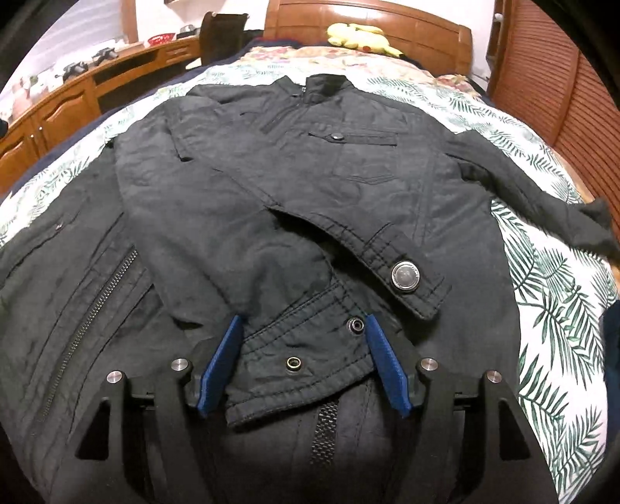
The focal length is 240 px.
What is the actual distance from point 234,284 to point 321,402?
6.8 cm

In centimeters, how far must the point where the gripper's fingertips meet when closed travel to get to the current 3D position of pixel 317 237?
4.8

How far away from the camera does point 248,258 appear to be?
0.123 meters

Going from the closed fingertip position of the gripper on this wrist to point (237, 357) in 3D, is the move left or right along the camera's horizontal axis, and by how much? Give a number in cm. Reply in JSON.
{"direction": "left", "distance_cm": 3.1}

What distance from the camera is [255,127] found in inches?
10.69

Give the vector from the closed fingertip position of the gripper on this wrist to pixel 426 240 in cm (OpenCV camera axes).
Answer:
(8.4, -4.8, 2.2)

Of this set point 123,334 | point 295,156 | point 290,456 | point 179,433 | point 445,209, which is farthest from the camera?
point 295,156

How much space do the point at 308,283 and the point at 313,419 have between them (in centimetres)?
6.4

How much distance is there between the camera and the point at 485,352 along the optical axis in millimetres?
95

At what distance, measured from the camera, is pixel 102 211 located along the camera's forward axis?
0.517 feet

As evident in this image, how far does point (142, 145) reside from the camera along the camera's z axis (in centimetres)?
23.4

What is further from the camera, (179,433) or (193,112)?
(193,112)

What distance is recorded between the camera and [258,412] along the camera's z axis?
0.080 meters

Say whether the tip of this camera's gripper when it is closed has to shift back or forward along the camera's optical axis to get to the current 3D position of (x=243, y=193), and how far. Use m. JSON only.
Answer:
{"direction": "forward", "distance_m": 0.026}

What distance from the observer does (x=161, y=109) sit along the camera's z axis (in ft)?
0.993

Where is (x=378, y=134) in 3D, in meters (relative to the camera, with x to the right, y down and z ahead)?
(0.096, -0.158, 0.269)

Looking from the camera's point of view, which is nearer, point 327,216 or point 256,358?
point 256,358

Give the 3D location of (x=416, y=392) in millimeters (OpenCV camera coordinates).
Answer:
(35, 42, 60)

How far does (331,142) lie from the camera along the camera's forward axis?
0.253m

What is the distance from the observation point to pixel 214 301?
0.112 meters

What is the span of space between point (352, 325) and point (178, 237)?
0.107 metres

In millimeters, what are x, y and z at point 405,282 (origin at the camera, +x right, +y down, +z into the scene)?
(49, 12, 108)

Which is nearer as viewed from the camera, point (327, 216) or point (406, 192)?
point (327, 216)

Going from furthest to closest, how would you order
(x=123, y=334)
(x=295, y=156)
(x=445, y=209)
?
(x=295, y=156), (x=445, y=209), (x=123, y=334)

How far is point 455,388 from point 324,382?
0.173 feet

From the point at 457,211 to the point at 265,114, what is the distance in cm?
28.6

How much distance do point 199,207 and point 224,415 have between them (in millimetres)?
119
